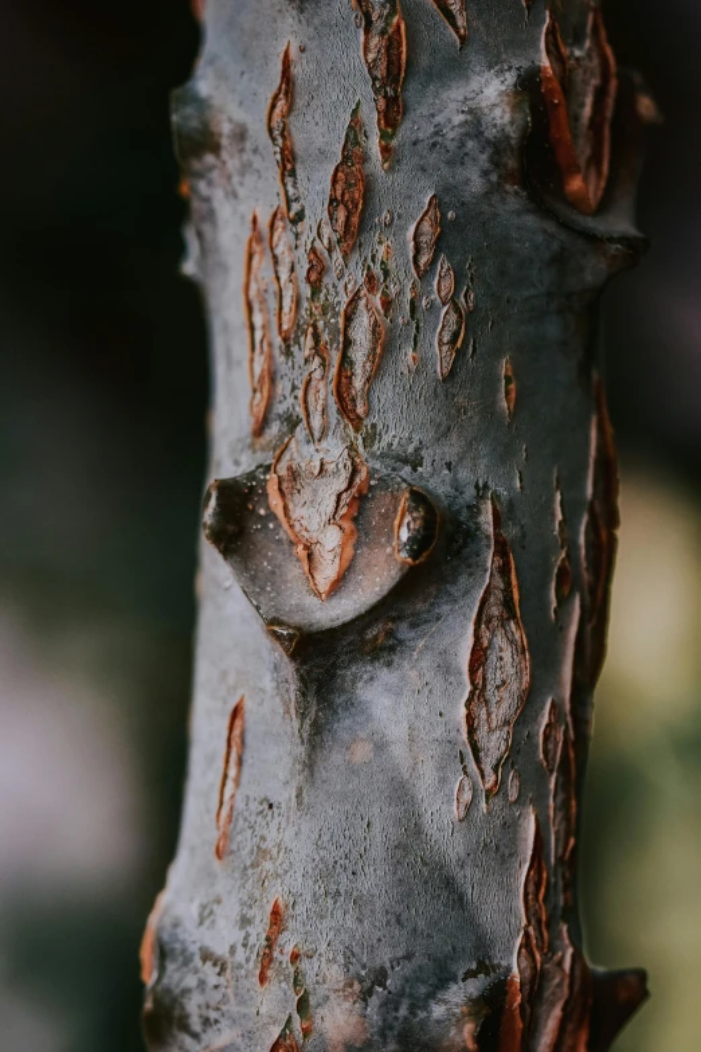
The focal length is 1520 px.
The dark spot on bark at (415, 527) is less than 9 inches from camera, true? Write 1 for yes and 0 for no. -> 1
Need depth of the reddish brown bark flake at (599, 539) from the camera. (in inches) -> roughly 5 inches
i need the depth for the spot at (531, 66)
(in inches) -> roughly 5 inches
Determine the distance from the reddish brown bark flake at (599, 539) to the dark spot on bark at (415, 527). (in inches) -> roughly 1 inch
How far off is the spot at (468, 368) from whoever took this picture, in inches? -> roughly 5 inches
What's the z-distance of the spot at (263, 156) from the camera, in inches? -> roughly 5 inches
depth from camera for the spot at (451, 210)
(in inches) -> roughly 5 inches
Distance, the spot at (531, 66) to the spot at (468, 368), in inches? -> roughly 1 inch
